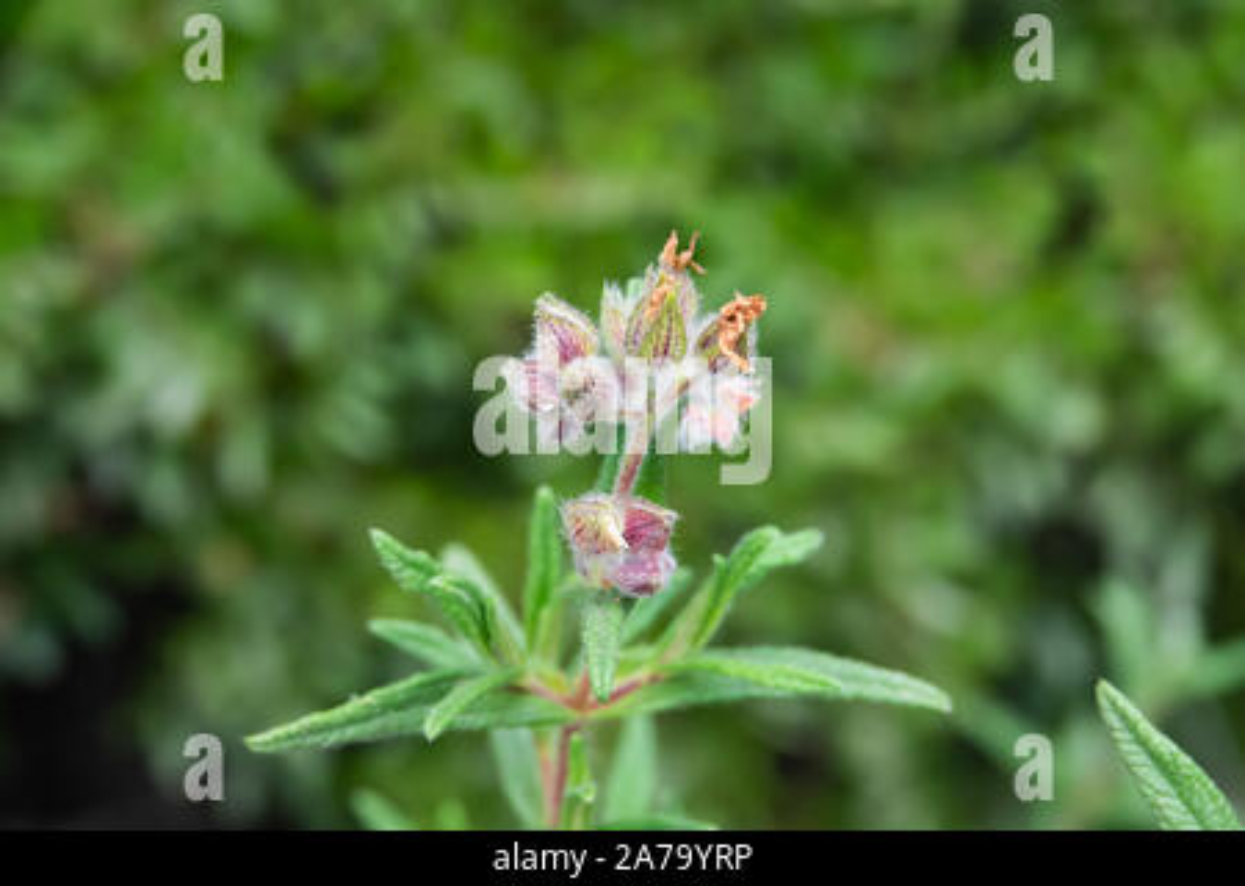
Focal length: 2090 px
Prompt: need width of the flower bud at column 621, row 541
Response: 0.6in

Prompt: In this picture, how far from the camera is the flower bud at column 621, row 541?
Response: 8.8in

